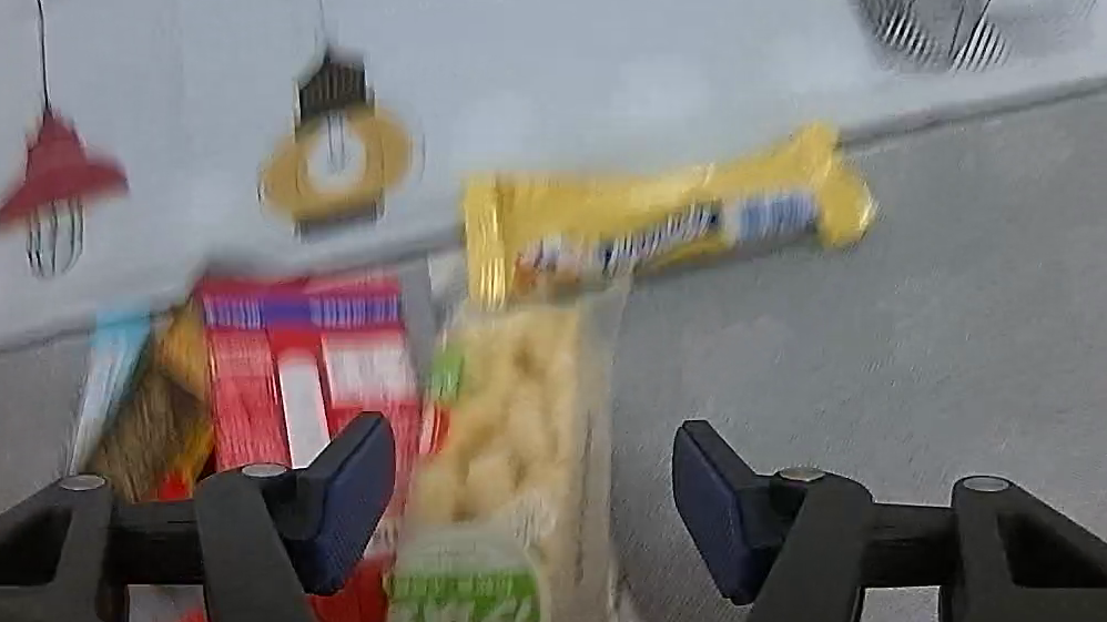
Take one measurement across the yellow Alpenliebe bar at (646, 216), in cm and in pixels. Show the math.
Actual size ≈ 12.5 cm
Endpoints: (467, 245), (864, 182)
Size in the image = √((864 − 467)² + (245 − 182)²) = 402 px
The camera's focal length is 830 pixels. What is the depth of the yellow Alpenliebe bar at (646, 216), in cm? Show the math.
Depth = focal length × actual size / size in the image = 830 × 12.5 / 402 = 25.8 cm
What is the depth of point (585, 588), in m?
0.166
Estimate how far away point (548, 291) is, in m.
0.242
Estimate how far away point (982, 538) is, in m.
0.075
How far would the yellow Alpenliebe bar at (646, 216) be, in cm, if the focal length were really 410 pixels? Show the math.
Depth = focal length × actual size / size in the image = 410 × 12.5 / 402 = 12.7 cm
